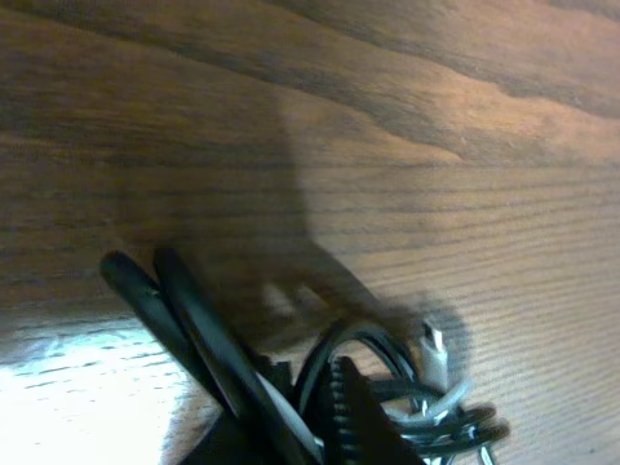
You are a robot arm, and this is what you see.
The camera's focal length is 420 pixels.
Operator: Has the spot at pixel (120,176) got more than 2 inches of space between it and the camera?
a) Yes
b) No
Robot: a
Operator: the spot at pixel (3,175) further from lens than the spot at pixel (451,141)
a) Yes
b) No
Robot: b
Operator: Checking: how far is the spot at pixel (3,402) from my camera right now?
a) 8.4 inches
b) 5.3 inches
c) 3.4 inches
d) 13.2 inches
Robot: c
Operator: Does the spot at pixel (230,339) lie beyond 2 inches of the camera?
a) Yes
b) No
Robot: a
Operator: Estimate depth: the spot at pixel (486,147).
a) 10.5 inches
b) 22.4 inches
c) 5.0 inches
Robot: c
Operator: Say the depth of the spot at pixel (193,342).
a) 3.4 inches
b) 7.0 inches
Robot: a
